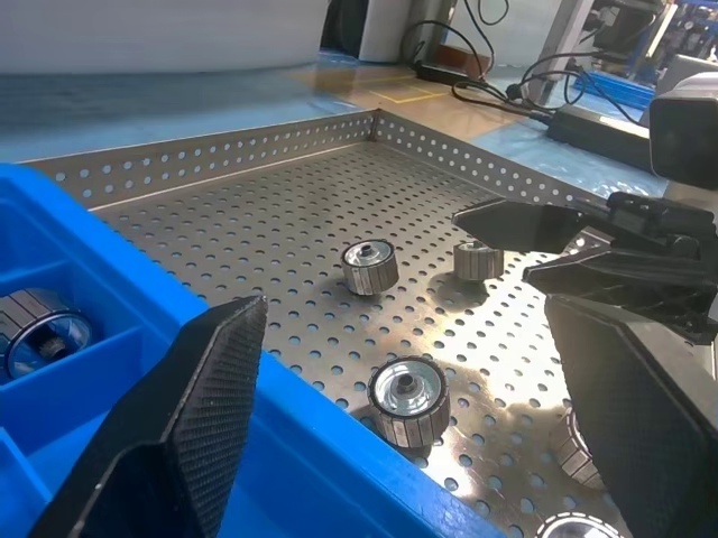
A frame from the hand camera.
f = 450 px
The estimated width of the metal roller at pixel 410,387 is 3.3 cm.
